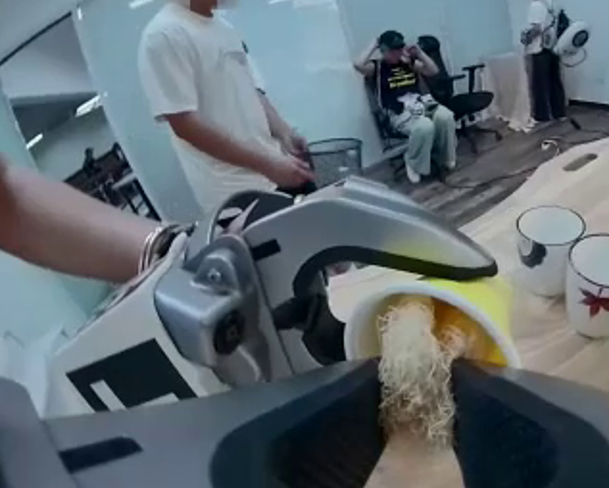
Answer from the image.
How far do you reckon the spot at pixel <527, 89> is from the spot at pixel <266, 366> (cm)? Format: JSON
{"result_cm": 331.3}
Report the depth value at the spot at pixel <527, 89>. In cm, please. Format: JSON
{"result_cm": 206.9}
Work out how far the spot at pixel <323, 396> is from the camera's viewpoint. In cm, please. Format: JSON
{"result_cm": 8.3}
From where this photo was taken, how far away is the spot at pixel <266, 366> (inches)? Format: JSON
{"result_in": 5.7}
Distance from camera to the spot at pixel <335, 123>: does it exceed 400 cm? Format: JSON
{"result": false}
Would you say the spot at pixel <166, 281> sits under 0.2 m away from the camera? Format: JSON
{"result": true}
